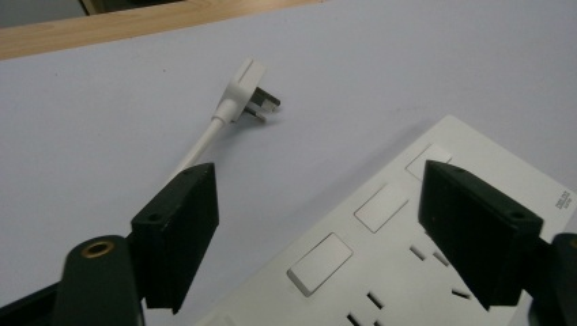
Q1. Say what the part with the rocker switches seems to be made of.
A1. It seems to be made of smooth white plastic.

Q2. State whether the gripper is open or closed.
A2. Open

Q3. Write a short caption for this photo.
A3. Gripper above a tabletop with electrical items

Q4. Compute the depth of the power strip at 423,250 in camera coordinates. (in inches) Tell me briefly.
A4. The depth is 5.5 inches.

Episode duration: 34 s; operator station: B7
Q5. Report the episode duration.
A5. 34 s

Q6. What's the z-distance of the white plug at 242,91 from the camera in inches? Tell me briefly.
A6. 7.4 inches.

